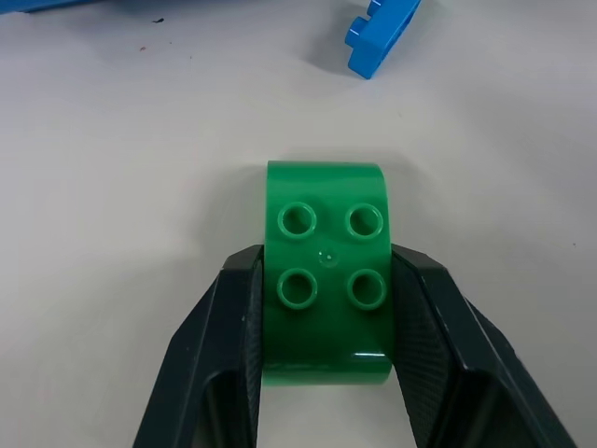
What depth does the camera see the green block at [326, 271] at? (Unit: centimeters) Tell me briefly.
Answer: Around 9.0 centimetres.
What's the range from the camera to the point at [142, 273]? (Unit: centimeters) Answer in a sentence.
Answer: The point at [142, 273] sits about 10.9 centimetres away.
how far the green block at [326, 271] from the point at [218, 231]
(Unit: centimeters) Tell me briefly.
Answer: Straight line: 3.6 centimetres.
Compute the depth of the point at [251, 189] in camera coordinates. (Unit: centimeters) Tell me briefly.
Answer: About 10.9 centimetres.
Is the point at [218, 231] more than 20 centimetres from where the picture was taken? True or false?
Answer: false
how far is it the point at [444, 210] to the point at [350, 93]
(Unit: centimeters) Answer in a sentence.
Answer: That's roughly 5.2 centimetres.
